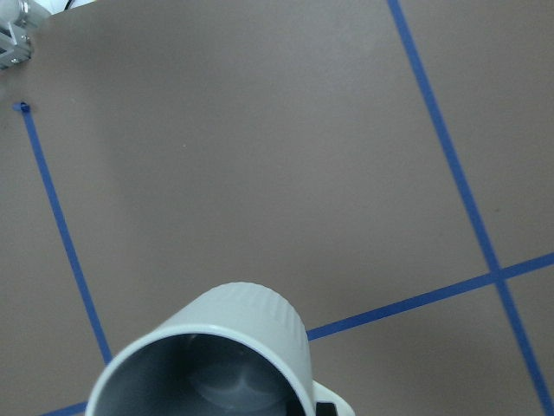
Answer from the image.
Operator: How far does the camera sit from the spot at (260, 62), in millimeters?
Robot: I'd estimate 398 mm.
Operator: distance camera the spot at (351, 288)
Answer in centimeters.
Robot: It's about 38.2 cm away.
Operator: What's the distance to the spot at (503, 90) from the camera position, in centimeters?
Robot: That's 36.7 cm.
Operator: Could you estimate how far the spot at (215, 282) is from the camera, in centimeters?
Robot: Its depth is about 40.0 cm.
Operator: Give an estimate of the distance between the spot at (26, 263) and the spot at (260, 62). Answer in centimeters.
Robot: Best guess: 32.6 cm.
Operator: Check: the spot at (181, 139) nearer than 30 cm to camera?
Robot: no
